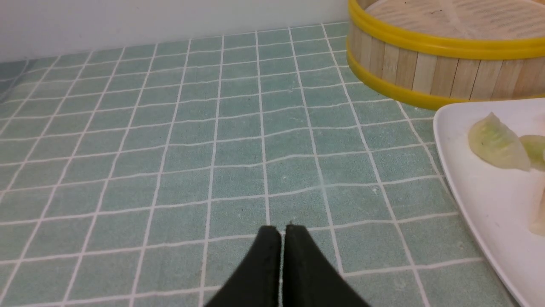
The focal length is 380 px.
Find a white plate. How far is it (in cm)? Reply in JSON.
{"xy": [496, 193], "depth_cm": 29.0}
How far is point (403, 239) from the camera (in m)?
0.274
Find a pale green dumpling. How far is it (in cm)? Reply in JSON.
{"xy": [496, 146], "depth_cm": 30.6}
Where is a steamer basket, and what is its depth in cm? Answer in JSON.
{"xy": [440, 52], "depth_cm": 34.7}
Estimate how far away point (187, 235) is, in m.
0.295
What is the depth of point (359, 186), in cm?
31.5
